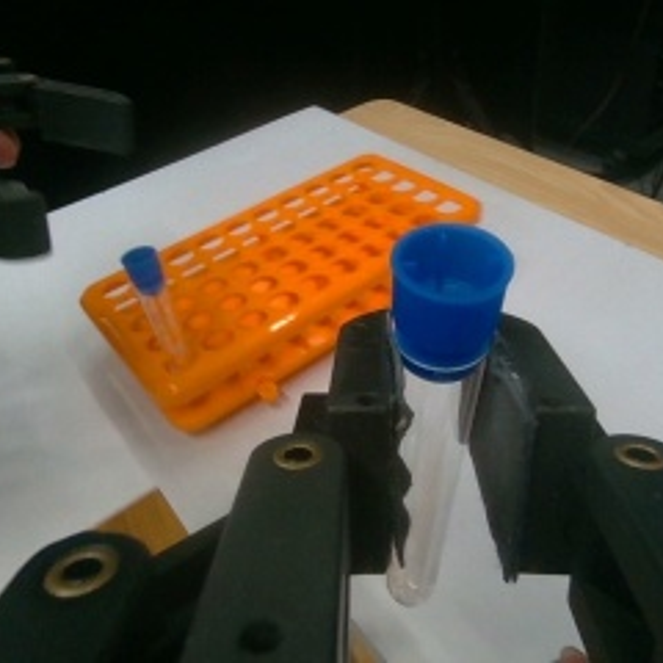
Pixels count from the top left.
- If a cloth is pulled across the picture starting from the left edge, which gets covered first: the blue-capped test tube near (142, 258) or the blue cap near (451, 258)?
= the blue-capped test tube
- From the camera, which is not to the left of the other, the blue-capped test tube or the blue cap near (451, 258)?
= the blue cap
